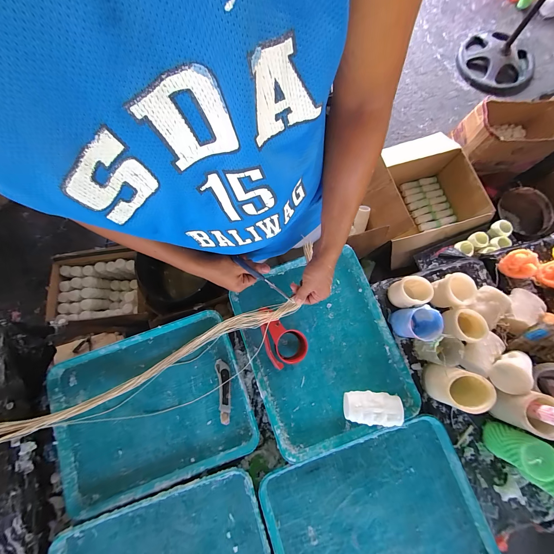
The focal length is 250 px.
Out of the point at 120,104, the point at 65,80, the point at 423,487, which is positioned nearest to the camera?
the point at 65,80

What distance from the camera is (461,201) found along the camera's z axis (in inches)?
49.35

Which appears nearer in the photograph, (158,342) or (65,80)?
(65,80)

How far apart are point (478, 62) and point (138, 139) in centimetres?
219.1

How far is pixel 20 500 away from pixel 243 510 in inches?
18.13

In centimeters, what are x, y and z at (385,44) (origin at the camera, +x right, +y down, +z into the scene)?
(12.1, -25.9, 27.8)

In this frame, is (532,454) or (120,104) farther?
(532,454)

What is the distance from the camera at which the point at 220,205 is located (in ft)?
1.037

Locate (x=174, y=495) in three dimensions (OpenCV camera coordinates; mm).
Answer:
(-226, 481, 550)

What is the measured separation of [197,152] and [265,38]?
113mm

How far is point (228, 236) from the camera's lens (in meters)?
0.373

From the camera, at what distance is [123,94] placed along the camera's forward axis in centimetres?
18.9

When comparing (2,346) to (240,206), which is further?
(2,346)

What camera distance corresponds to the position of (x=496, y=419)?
575mm

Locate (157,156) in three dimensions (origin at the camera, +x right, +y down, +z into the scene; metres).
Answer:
(-0.115, -0.116, 0.241)

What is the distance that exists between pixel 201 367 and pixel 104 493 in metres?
0.338

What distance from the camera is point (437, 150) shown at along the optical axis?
1.322 meters

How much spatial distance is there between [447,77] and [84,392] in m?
2.334

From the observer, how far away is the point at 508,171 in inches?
46.72

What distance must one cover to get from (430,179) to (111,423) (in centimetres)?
168.9

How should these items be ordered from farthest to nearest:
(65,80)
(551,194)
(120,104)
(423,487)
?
(551,194) → (423,487) → (120,104) → (65,80)

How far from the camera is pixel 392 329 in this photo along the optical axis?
0.616m

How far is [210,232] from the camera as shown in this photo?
36.0cm
